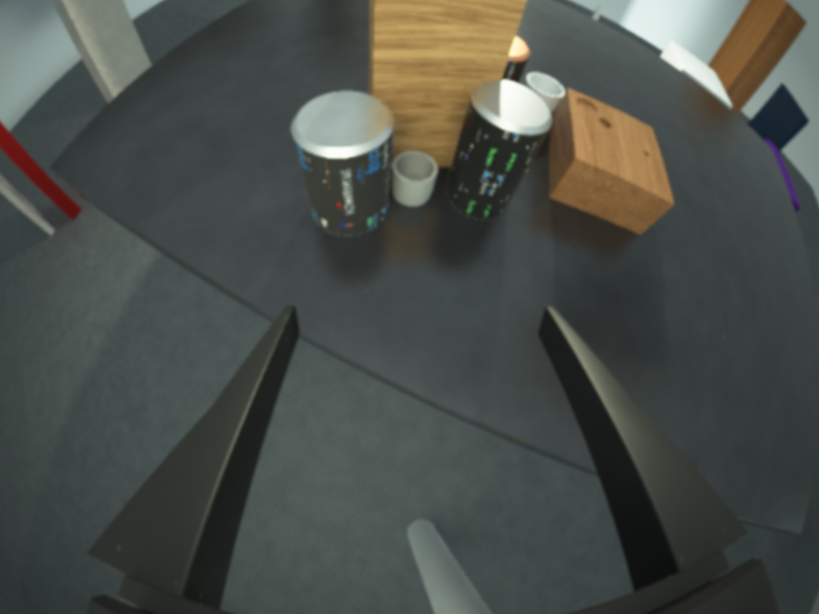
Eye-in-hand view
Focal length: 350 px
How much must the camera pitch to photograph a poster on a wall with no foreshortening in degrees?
approximately 70°
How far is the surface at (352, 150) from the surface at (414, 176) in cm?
approximately 13.2 centimeters
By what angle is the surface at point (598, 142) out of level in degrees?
approximately 0°
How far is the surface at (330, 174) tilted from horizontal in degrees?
approximately 90°
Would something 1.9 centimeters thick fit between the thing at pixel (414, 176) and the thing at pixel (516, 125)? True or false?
false
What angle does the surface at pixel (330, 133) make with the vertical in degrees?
approximately 90°
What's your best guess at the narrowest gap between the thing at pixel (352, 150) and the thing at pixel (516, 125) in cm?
approximately 5.8 centimeters
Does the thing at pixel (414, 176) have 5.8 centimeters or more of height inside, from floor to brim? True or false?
false
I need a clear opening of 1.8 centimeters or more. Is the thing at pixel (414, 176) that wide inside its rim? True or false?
true
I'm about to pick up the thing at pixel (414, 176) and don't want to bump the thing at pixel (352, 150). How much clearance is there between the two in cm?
approximately 0.6 centimeters
